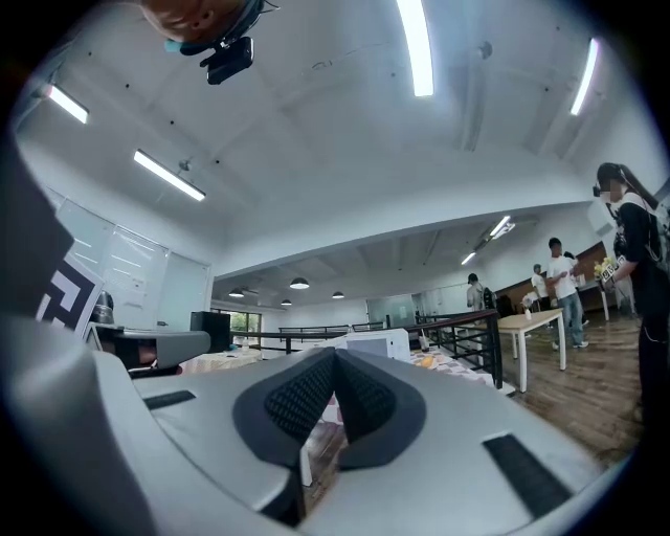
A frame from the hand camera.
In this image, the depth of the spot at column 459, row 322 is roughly 143.5 centimetres.
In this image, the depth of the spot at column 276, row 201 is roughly 279.8 centimetres.
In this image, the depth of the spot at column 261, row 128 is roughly 167.2 centimetres.
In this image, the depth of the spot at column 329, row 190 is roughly 241.3 centimetres.
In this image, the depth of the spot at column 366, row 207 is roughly 211.2 centimetres.
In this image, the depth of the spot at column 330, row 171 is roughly 249.9 centimetres.
